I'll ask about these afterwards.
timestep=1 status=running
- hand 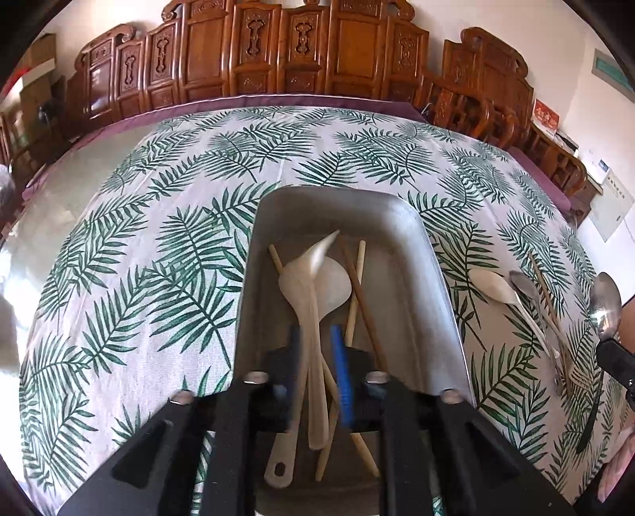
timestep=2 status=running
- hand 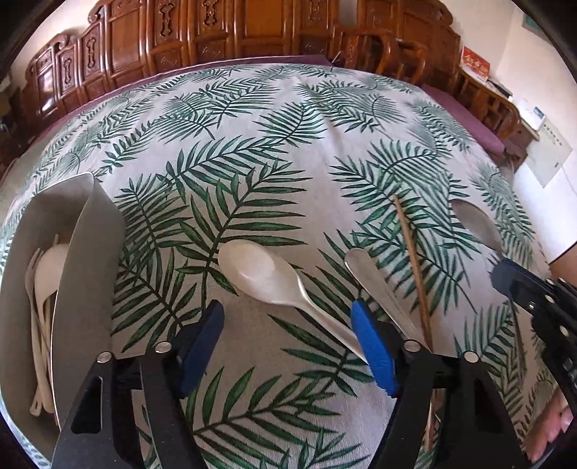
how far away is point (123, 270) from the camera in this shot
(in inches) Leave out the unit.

5.1

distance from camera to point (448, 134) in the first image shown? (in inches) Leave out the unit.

18.2

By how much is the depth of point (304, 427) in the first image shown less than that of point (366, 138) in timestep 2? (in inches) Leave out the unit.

3.4

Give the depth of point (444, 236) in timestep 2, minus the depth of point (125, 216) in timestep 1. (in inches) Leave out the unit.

-2.5

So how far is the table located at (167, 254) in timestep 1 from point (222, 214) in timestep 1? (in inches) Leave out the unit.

2.7

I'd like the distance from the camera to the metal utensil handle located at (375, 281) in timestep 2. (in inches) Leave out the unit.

5.4

